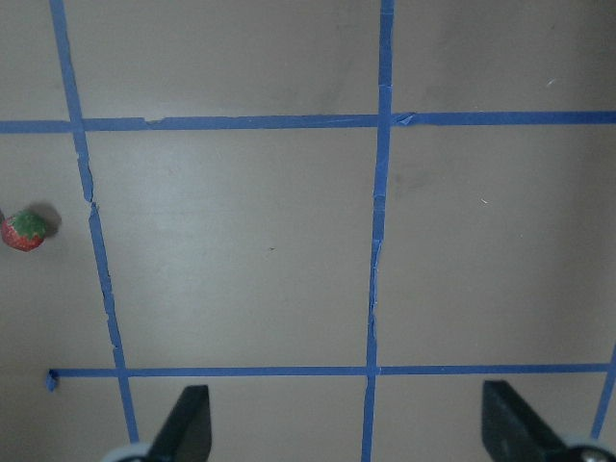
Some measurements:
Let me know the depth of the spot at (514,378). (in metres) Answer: About 0.43 metres.
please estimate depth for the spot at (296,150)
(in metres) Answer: About 0.36 metres.
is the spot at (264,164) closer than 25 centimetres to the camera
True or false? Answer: False.
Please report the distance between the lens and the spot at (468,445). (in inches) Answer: About 18 inches.
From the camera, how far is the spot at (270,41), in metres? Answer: About 0.33 metres.
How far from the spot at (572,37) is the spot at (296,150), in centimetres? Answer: About 22 centimetres.
